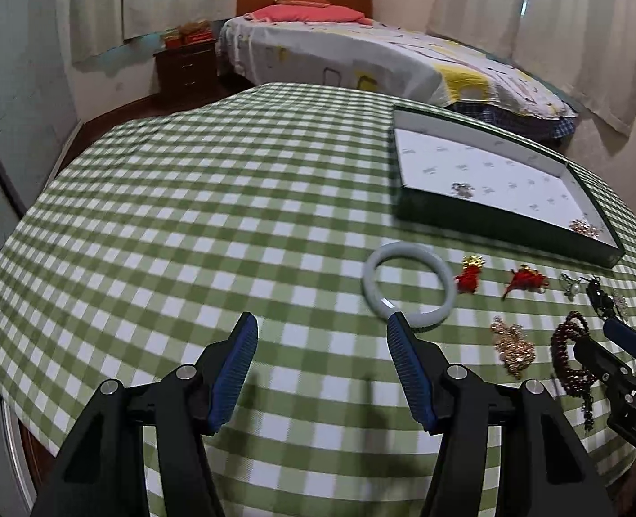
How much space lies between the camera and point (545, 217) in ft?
0.841

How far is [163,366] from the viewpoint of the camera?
143mm

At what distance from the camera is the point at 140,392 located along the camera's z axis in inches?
2.67

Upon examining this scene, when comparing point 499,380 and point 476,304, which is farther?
point 476,304

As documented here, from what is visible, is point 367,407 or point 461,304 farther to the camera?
point 461,304

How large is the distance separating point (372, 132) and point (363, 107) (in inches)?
5.96

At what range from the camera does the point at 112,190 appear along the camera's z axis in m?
0.249

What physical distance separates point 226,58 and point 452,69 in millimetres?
1999

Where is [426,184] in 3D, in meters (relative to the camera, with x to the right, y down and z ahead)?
(0.114, -0.077, 0.270)

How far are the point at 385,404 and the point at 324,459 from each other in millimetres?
47

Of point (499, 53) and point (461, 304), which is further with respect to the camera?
point (499, 53)

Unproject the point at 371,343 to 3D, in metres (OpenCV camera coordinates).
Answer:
(0.033, 0.052, 0.163)

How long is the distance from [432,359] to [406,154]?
28.4cm

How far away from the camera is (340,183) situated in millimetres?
263

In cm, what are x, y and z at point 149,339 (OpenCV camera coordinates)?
(-11.1, 5.4, 15.3)

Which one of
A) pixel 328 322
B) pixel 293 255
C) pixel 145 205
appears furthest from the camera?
pixel 145 205

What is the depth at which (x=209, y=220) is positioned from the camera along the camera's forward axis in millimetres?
224

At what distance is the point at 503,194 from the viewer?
0.899 ft

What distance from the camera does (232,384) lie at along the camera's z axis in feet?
0.271

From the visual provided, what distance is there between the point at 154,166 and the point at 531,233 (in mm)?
418

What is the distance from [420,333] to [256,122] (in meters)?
0.340

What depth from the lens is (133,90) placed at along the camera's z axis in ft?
5.289

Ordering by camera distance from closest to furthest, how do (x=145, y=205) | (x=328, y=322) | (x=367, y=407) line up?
1. (x=367, y=407)
2. (x=328, y=322)
3. (x=145, y=205)
